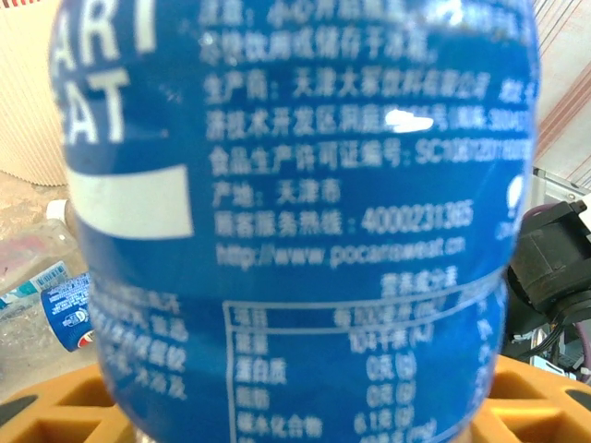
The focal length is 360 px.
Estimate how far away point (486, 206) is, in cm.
5.2
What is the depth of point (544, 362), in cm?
37.3
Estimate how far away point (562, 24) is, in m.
0.46
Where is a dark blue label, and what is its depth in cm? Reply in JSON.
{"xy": [65, 302], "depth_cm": 28.1}
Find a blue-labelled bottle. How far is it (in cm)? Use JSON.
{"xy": [298, 173], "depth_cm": 4.6}
